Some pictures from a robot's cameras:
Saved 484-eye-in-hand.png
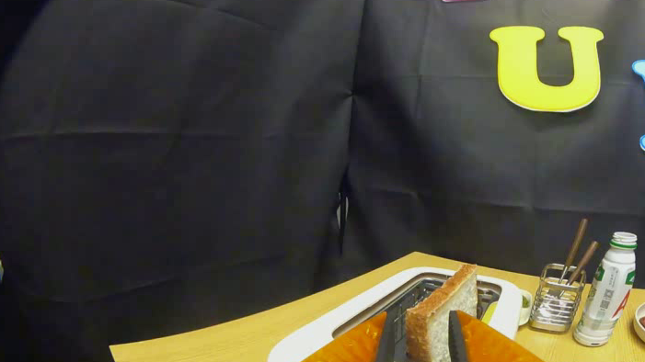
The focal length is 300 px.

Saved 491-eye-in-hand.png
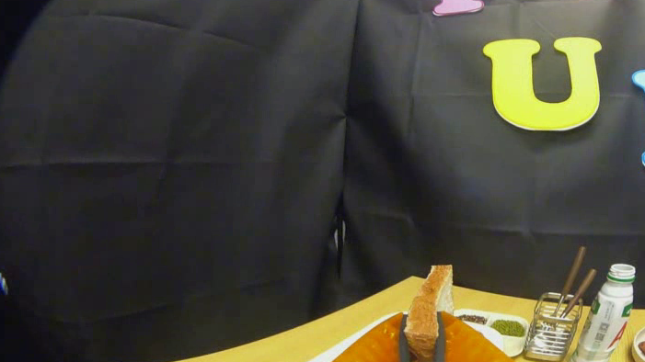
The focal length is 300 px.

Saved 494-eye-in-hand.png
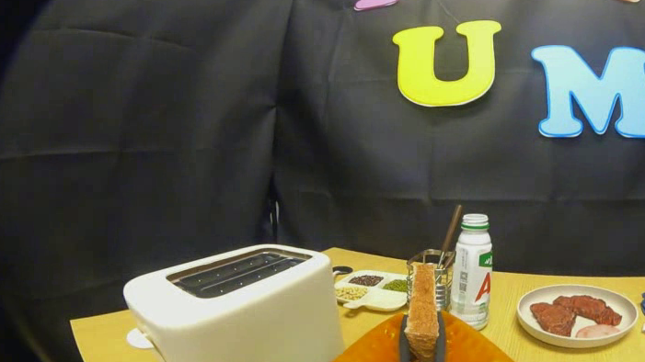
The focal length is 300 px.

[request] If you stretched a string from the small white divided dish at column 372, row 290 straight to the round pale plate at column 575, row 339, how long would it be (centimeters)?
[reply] 37.9 centimeters
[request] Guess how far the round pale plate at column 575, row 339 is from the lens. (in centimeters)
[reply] 20.5 centimeters
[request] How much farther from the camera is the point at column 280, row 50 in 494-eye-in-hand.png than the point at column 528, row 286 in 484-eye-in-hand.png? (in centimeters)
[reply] 52.9 centimeters
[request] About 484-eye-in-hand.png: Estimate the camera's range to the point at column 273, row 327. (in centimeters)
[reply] 41.9 centimeters
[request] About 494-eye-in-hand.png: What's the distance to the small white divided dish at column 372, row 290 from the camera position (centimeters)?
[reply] 53.0 centimeters
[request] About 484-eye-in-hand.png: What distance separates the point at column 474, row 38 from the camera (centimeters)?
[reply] 67.3 centimeters
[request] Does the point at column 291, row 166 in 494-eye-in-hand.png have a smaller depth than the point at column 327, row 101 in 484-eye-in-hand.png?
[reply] no
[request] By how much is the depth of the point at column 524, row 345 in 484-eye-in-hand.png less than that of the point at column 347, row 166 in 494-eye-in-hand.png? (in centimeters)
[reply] 56.8 centimeters
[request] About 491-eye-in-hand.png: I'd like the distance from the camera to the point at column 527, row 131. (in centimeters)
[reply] 55.8 centimeters
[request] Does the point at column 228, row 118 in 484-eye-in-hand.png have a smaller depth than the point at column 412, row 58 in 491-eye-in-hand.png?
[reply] yes
